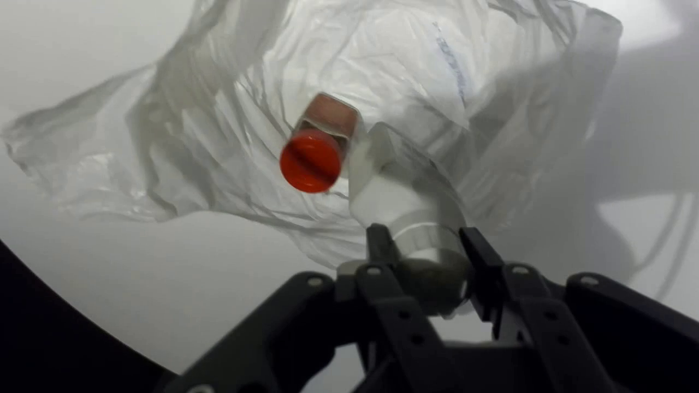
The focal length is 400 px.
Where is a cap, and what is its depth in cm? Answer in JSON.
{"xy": [312, 153], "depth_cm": 27.4}
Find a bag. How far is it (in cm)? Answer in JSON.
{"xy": [479, 72], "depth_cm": 33.2}
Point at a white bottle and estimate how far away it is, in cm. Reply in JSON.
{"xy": [404, 198], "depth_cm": 16.5}
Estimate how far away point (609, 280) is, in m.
0.12
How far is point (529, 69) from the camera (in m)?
0.32
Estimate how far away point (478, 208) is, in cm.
33.7
